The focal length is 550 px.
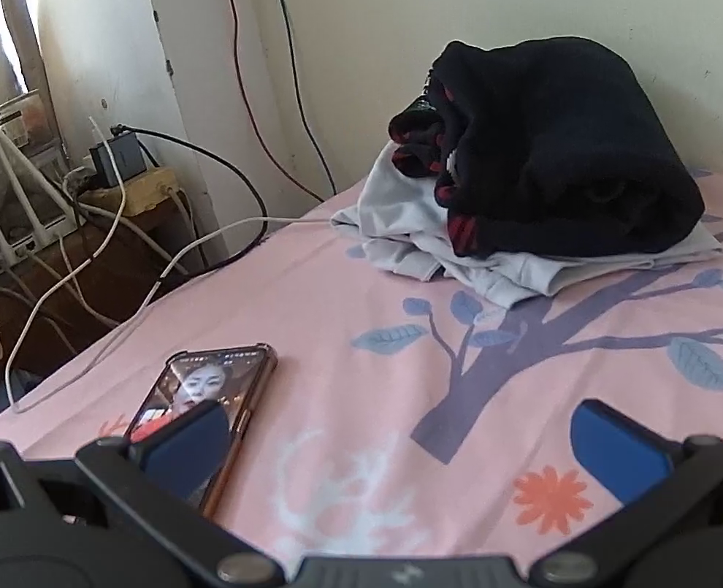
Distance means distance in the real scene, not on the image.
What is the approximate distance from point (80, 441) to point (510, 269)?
278 millimetres

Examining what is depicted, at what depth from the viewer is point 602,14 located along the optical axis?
1.294ft

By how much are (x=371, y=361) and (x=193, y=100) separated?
43.8 centimetres

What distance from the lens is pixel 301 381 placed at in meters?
0.298

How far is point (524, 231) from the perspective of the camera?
0.310 meters

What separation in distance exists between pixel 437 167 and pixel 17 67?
797 mm

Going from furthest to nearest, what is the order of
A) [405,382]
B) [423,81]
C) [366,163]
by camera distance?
[366,163]
[423,81]
[405,382]

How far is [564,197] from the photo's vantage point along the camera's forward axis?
30.8 cm

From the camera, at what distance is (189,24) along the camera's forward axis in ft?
1.824

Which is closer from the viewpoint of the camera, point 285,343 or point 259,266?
point 285,343

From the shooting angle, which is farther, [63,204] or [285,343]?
[63,204]

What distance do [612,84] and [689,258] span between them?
0.132 m

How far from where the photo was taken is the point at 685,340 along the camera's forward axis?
9.66 inches

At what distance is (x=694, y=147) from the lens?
404mm

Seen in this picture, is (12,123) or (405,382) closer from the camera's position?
(405,382)

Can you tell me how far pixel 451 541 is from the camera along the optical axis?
0.622 ft

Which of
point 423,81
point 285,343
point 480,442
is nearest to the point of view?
point 480,442

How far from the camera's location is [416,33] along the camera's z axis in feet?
1.690

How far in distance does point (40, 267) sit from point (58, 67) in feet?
1.378

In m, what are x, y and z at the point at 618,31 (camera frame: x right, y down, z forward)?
(0.218, -0.227, 0.394)

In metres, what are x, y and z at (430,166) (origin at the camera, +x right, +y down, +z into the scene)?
(0.046, -0.085, 0.358)

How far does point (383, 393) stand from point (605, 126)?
211 millimetres

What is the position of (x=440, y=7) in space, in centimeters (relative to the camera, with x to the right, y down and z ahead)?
(7.4, -28.4, 48.4)
